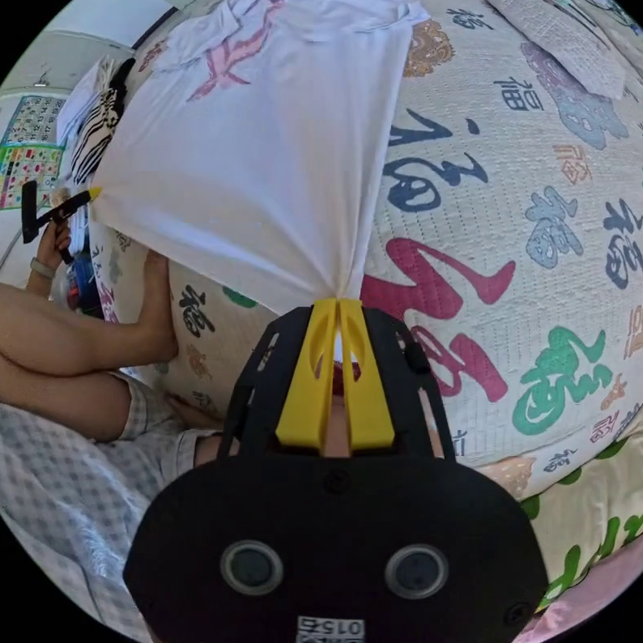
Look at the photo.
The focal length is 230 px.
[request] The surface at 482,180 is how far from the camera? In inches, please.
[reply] 5.6 in
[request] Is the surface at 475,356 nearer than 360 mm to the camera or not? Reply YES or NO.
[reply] YES
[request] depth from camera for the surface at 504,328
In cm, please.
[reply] 17.0 cm
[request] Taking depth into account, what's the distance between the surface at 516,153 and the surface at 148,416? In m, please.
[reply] 0.567 m
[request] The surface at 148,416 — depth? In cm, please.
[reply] 28.6 cm
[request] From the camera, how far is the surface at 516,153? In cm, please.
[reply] 12.1 cm
